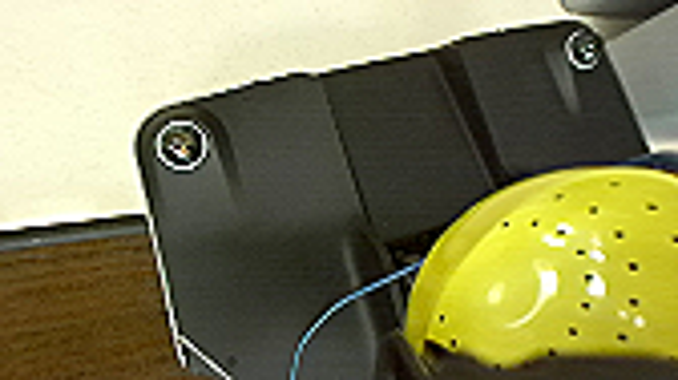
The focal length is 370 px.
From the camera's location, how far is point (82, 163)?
2.099ft

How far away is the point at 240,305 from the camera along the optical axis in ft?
1.27

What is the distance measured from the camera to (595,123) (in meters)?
0.50

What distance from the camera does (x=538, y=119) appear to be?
490mm

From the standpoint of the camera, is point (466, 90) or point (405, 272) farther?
point (466, 90)

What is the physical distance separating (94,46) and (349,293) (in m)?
0.67

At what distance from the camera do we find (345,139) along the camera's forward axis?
1.565 feet

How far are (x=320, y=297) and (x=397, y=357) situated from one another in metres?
0.29

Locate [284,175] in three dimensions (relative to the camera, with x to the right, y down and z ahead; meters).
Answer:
(-0.062, -0.016, 0.419)

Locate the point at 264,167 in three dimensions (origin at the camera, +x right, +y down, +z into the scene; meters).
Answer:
(-0.085, -0.025, 0.418)

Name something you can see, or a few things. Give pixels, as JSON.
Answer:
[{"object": "thin blue cable", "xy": [341, 305]}, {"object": "yellow bowl", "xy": [567, 272]}]

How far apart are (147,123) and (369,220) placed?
0.27 m

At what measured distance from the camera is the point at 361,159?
1.552 feet

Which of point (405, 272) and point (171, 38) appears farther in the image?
point (171, 38)

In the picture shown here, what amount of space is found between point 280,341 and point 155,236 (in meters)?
0.17

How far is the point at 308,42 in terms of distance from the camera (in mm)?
755

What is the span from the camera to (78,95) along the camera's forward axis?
665 millimetres
